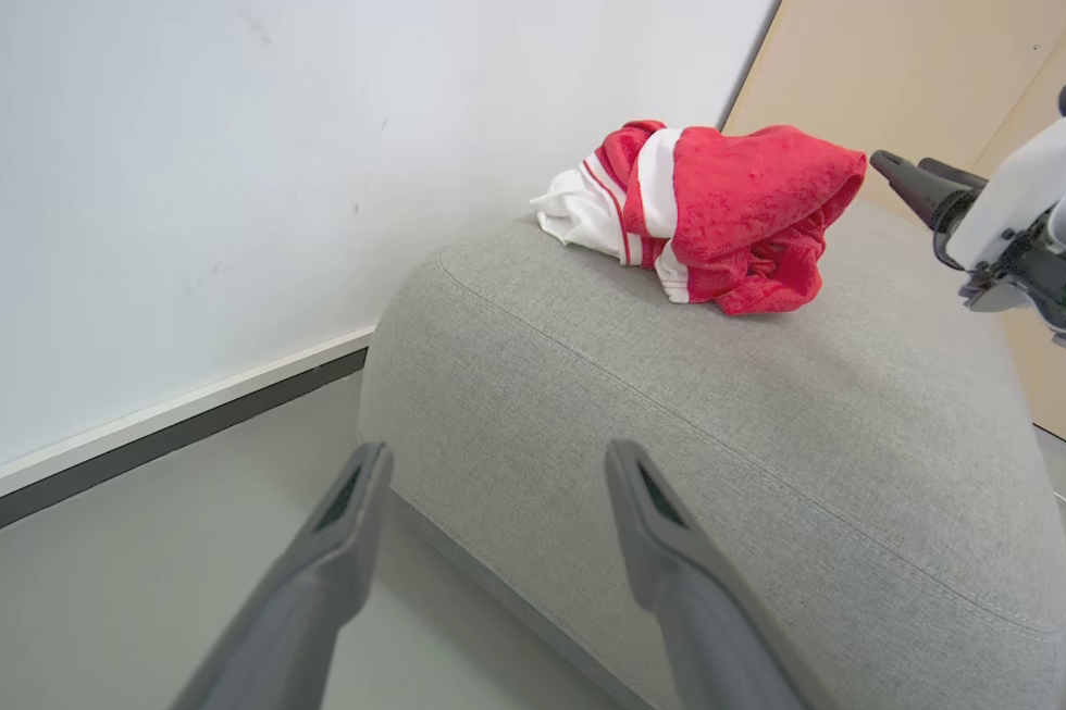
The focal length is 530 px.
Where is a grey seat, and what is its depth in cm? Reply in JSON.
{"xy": [769, 436], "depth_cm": 34.5}
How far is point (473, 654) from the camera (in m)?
0.532
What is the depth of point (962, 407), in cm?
40.3
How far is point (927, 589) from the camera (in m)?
0.304
